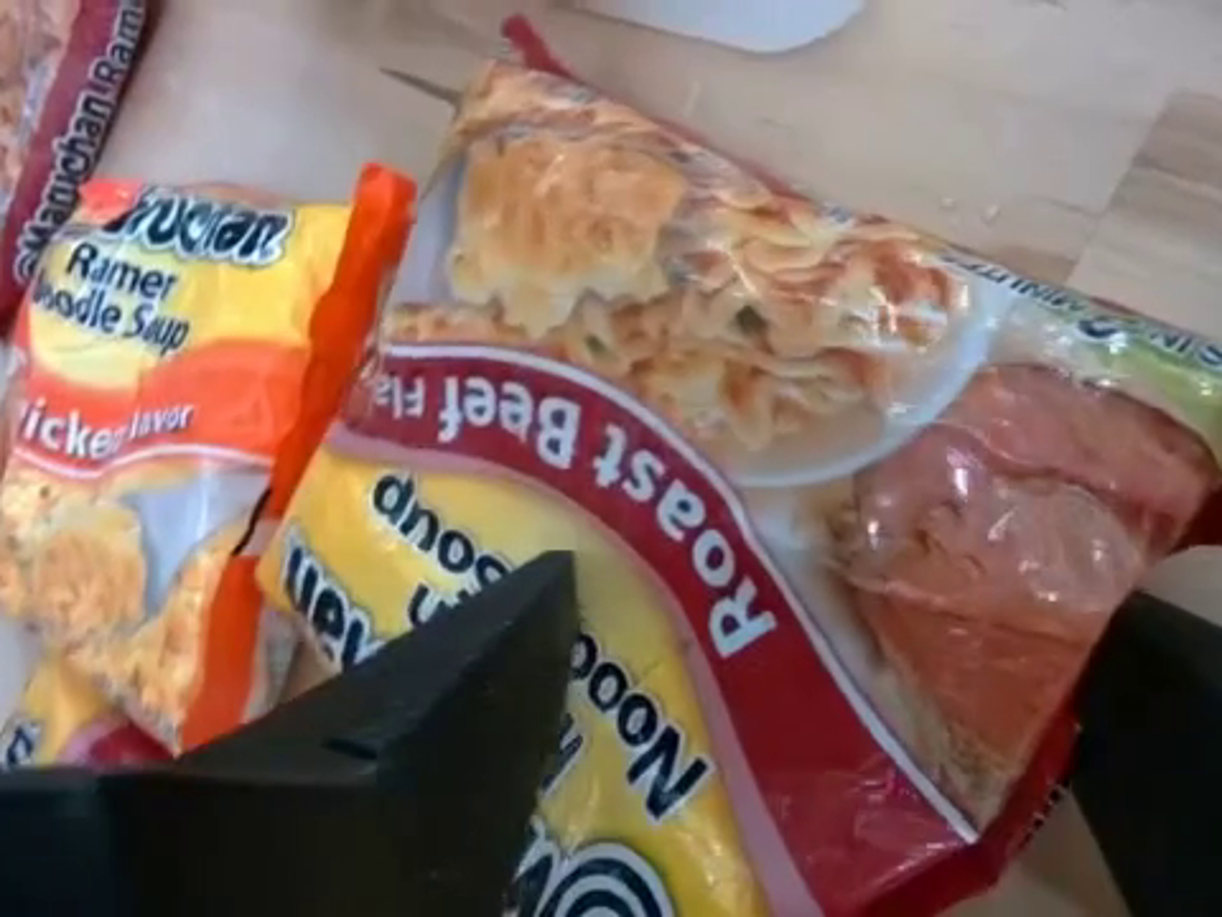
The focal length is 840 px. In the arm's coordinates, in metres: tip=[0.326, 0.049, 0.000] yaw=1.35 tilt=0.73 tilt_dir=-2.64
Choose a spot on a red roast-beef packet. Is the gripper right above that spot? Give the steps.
Red roast-beef packet: pixel (795, 513)
Where the gripper would land: (817, 597)
Error right in the picture ≈ 0.008 m, ignoring height (the point only appears left of the landing spot because of the viewpoint)
Error up in the picture ≈ 0.009 m
Picture right, in the arm's axes = (cos(yaw), sin(yaw)) = (cos(1.35), sin(1.35)) = (0.219, 0.976)
Picture up, in the arm's axes = (-sin(yaw), cos(yaw)) = (-0.976, 0.219)
Move = error right · picture right + error up · picture up = 0.008 · (0.219, 0.976) + 0.009 · (-0.976, 0.219) = (-0.007, 0.010) m
New position = tip + move = (0.326, 0.049) + (-0.007, 0.010) = (0.319, 0.059) m
Distance to move = √((-0.007)² + 0.010²) = 0.012 m
Lined up (within 0.02 m)? 0.012 < 0.02, so yes
